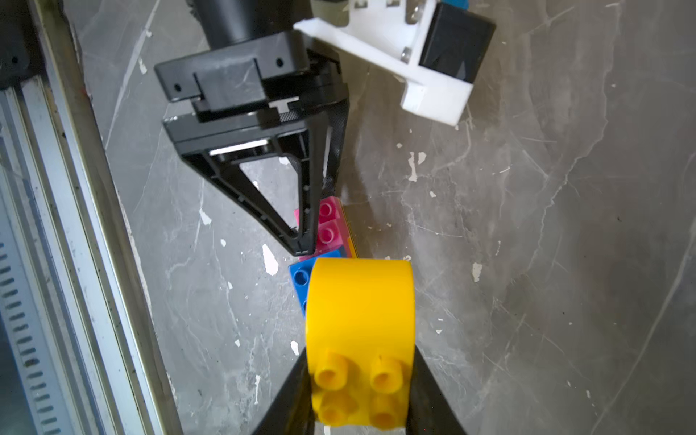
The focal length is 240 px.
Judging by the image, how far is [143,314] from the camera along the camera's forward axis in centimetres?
23.5

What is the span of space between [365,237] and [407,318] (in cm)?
14.2

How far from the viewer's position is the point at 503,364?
21.6cm

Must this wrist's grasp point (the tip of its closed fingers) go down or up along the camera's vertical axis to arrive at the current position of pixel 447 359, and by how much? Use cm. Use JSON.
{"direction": "down", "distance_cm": 6.7}

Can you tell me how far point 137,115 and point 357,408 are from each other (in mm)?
294

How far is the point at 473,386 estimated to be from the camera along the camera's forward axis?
21.8cm

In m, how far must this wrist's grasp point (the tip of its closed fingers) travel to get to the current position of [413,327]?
0.03

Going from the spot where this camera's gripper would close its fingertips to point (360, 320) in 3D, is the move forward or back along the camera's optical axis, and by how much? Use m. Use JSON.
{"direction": "back", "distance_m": 0.020}

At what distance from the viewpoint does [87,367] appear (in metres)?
0.24

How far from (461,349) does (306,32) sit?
0.24 meters

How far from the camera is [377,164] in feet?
0.70

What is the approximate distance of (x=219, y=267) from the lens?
227 mm

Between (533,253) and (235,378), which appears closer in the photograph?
(533,253)

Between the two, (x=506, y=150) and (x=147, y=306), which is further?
(x=147, y=306)

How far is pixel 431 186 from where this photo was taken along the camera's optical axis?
0.705 feet

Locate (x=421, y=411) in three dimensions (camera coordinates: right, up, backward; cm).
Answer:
(1.8, -4.8, -6.5)

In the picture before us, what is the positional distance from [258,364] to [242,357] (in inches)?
0.67

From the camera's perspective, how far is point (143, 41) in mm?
227

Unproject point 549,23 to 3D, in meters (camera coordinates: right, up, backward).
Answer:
(0.165, 0.154, -0.208)

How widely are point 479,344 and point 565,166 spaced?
0.527 ft

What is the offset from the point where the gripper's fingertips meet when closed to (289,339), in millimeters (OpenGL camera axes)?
(-61, -55, -133)

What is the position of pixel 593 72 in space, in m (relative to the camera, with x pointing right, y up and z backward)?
(0.201, 0.115, -0.206)

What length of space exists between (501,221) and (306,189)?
173 millimetres

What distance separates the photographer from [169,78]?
0.334ft

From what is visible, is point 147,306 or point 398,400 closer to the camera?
point 398,400
